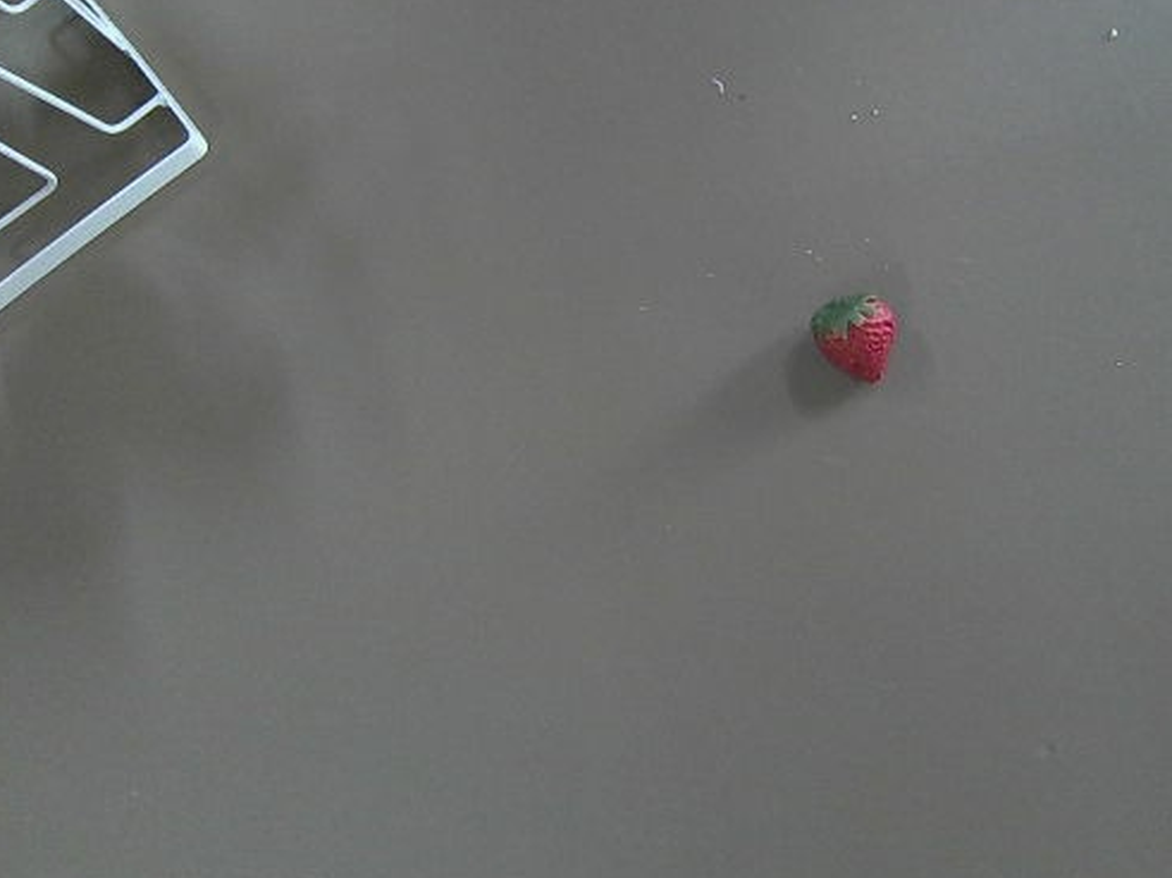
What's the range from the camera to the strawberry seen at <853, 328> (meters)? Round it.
0.44 m or so.
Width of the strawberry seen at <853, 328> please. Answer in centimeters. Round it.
3 cm, roughly.
